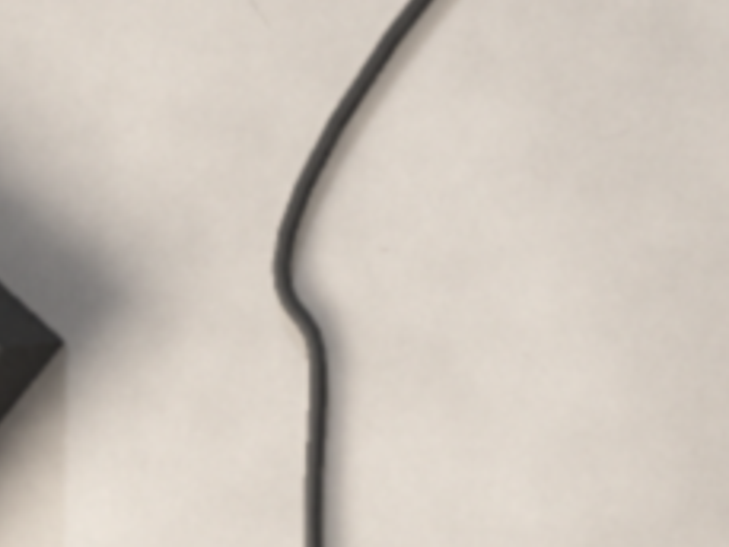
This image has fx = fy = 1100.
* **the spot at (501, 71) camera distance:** 290 millimetres.
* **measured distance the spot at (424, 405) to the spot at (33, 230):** 121 millimetres.
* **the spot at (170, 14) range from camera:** 312 millimetres.
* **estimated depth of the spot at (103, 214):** 316 millimetres.
